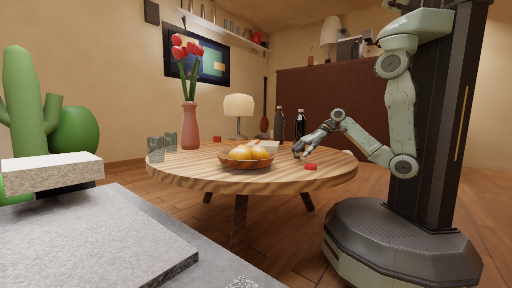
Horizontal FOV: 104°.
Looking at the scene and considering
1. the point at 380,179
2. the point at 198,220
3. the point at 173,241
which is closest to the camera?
the point at 173,241

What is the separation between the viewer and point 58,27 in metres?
2.105

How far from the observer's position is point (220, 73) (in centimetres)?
380.4

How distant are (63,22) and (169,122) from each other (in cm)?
156.1

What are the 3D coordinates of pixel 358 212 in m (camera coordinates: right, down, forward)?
(0.497, 0.332, 0.972)

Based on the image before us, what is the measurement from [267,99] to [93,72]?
3.582m

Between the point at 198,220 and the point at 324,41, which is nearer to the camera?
the point at 198,220

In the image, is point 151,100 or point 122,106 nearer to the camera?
point 122,106

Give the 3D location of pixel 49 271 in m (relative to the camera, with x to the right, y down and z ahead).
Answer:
(-0.521, 0.321, 0.505)

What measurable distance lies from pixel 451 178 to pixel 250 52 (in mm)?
4378

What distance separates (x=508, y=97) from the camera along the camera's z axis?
2.736 m

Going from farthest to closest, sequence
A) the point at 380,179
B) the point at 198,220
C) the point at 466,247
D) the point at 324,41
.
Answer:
the point at 324,41 > the point at 380,179 > the point at 198,220 > the point at 466,247

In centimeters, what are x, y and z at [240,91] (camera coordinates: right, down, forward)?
(-33.6, -114.0, 435.3)

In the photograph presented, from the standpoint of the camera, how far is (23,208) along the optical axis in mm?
829

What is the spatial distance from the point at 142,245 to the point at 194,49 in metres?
1.046

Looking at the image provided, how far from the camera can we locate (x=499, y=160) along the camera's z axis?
2842mm

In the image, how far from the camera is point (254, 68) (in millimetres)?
4639

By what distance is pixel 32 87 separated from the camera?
145.9 centimetres

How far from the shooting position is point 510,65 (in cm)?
269.9

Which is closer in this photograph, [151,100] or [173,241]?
[173,241]

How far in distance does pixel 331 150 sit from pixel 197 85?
2836mm

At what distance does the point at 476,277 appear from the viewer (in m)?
0.669

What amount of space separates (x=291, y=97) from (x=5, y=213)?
374.8 cm
